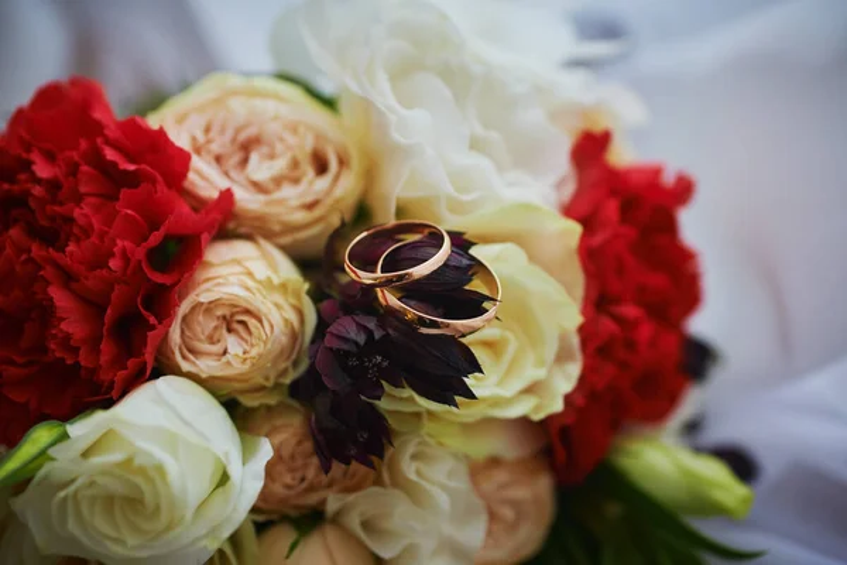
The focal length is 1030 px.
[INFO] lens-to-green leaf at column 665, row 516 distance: 22.1 cm
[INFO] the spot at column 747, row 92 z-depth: 29.3 cm
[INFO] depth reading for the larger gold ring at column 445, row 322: 17.2 cm
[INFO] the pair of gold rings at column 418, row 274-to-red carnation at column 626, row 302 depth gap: 4.0 cm
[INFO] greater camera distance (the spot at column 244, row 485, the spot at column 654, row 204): the spot at column 654, row 204
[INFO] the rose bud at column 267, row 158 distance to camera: 19.8 cm
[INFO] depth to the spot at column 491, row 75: 20.8 cm
